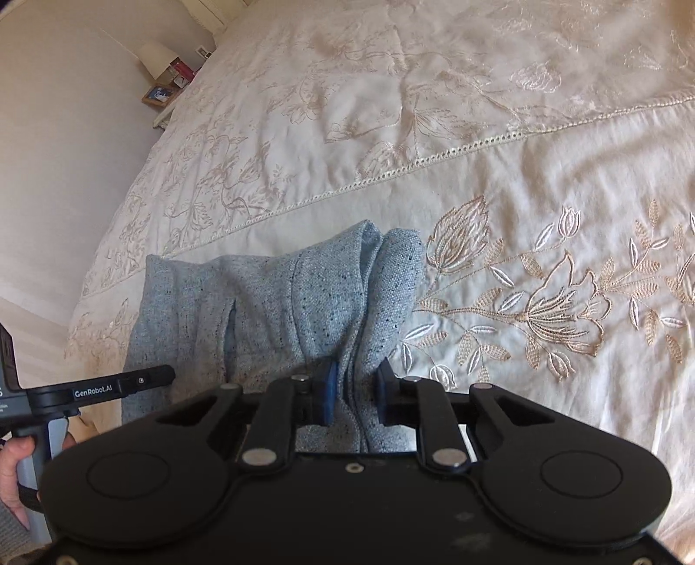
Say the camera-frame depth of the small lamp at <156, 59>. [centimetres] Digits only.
133.1

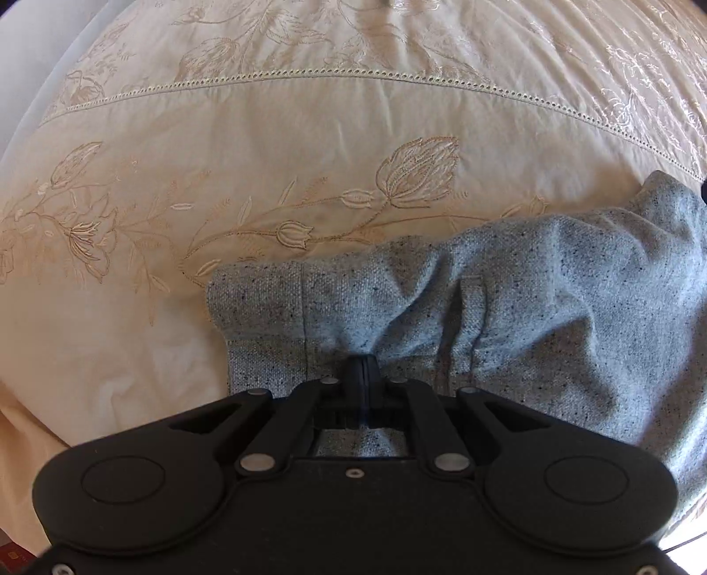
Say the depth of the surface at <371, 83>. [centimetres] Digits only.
18.5

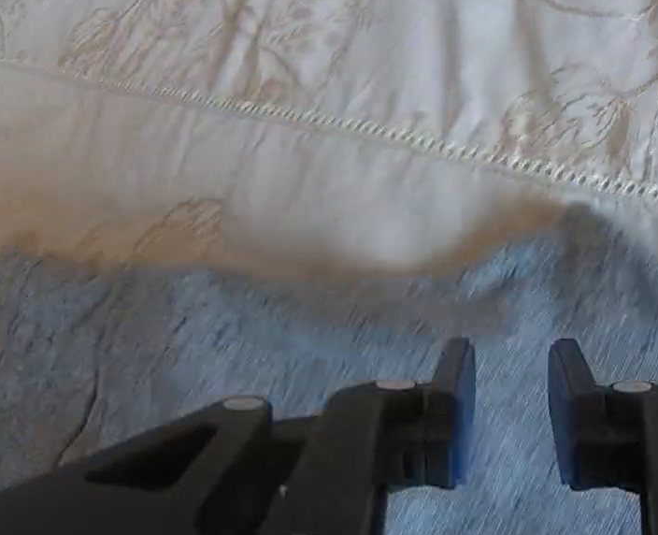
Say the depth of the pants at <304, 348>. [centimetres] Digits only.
19.9

